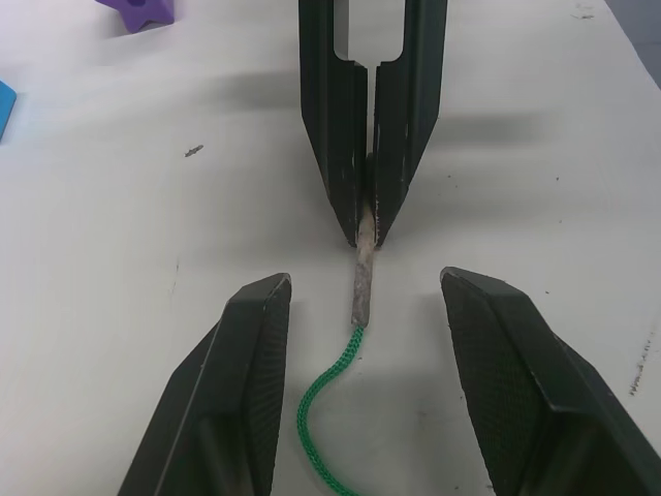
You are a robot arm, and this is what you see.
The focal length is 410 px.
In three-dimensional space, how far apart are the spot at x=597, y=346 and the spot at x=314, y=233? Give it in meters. approx 0.083 meters
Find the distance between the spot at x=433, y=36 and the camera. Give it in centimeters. Its depth is about 9.2 centimeters.
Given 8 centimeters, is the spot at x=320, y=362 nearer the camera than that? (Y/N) N
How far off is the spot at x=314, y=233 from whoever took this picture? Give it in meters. Looks like 0.126 meters.
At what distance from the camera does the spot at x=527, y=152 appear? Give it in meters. The camera is 0.132 meters from the spot at x=527, y=152.
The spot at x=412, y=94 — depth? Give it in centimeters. The spot at x=412, y=94 sits about 9.5 centimeters away.
